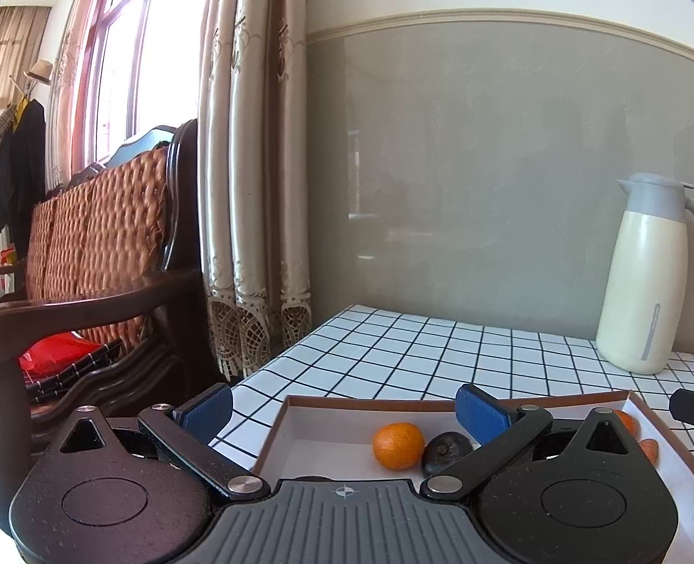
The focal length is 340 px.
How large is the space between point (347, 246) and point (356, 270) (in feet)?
0.16

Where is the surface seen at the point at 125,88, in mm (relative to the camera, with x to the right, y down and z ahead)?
(-917, -830, 1032)

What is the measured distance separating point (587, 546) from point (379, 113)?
0.64 metres

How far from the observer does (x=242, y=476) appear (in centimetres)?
6.1

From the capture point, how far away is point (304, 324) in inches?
25.49

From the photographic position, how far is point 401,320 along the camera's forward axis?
1.841 feet

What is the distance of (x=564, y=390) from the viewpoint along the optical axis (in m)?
0.33

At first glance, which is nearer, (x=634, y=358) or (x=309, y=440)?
(x=309, y=440)

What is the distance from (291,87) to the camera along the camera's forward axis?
53.6 cm

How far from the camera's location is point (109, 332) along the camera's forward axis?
2.301 ft

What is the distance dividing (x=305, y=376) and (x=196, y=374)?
410mm

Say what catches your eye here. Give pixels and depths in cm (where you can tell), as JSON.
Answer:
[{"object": "dark fruit", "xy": [447, 452], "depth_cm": 22.2}, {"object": "grey lid", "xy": [656, 199]}]

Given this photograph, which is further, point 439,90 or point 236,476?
point 439,90

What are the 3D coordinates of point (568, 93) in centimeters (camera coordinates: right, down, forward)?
(36.8, -32.3, 41.6)

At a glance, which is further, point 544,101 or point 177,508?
point 544,101

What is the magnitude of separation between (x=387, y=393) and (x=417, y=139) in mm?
429

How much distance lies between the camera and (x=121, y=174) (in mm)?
735

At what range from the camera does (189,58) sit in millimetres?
900
